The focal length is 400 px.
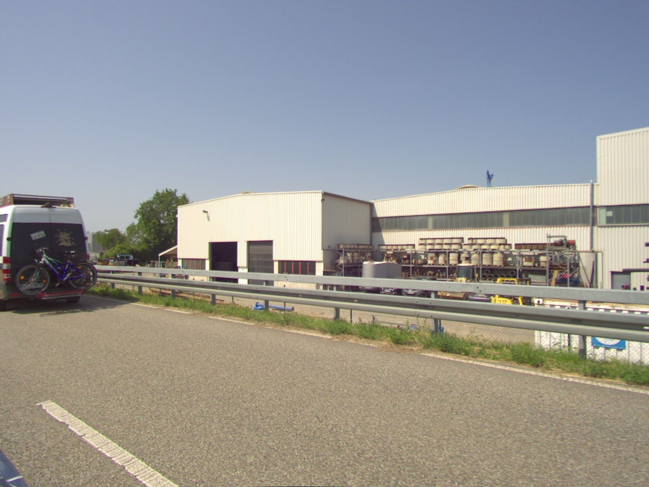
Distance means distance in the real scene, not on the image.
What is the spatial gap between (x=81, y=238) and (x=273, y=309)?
11913 mm

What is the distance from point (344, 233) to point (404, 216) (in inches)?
260

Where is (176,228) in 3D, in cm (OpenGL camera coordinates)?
(-1712, 165, -4597)

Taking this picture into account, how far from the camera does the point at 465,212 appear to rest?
1455 inches

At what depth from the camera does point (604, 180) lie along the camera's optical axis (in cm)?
3130

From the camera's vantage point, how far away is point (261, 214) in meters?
38.7

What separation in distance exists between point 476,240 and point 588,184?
8.89 m

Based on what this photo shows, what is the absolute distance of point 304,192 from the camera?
35718 mm

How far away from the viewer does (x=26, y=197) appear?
8.66 m

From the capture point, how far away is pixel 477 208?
3626 cm

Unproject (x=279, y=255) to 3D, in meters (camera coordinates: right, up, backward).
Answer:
(-4.19, -1.12, -37.23)

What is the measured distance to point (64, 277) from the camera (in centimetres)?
814

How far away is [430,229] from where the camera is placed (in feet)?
127

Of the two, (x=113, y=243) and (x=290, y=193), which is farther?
(x=290, y=193)

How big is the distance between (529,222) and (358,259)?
46.8 ft

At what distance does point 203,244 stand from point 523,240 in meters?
30.9

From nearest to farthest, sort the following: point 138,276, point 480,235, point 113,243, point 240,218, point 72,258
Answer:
point 72,258
point 113,243
point 138,276
point 480,235
point 240,218

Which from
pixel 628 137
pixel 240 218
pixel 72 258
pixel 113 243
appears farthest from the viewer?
pixel 240 218

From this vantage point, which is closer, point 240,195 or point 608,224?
point 608,224

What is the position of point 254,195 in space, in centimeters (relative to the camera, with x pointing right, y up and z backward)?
(-686, 453, -3920)

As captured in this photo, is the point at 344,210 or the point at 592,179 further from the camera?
the point at 344,210

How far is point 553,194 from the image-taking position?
33123 mm

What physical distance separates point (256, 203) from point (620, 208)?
2938cm
